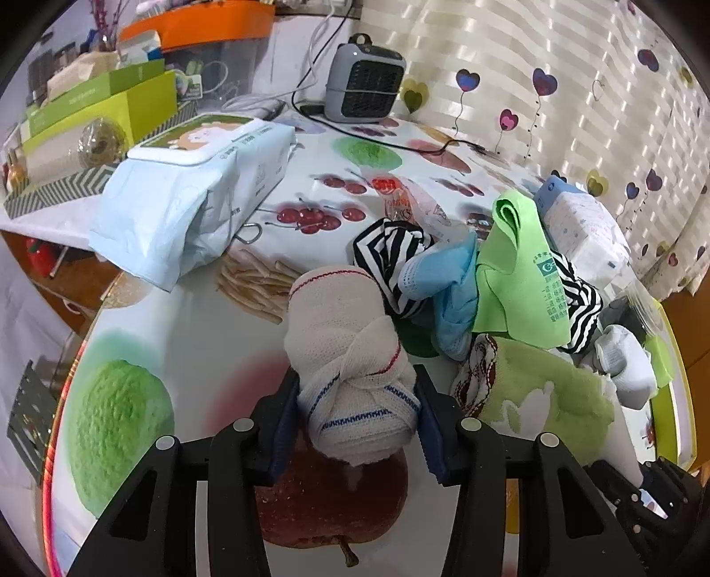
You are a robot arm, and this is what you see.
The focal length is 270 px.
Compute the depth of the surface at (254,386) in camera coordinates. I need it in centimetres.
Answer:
12.1 centimetres
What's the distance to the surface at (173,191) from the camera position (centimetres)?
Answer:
10.7 centimetres
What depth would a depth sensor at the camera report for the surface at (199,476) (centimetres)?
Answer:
6.1 centimetres
